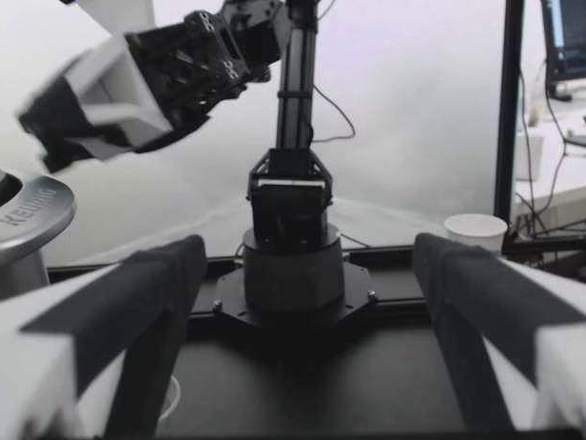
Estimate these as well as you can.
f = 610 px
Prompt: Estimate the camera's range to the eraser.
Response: I don't see an eraser.

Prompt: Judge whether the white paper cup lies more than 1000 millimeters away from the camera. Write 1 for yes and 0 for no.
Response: 0

